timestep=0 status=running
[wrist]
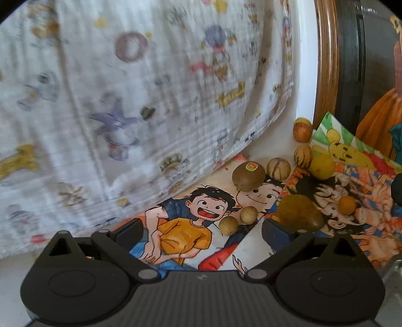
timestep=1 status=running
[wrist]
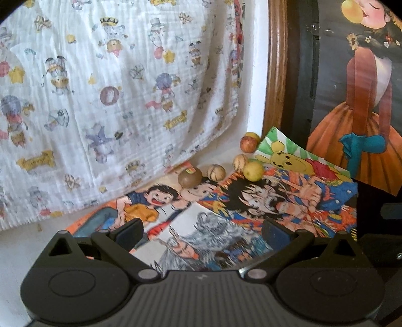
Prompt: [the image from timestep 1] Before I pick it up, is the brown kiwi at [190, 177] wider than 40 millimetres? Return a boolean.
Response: true

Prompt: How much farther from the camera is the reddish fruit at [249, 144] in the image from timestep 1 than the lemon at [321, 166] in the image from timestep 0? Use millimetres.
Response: 330 millimetres

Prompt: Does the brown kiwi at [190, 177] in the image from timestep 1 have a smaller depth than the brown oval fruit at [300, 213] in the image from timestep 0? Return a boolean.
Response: false

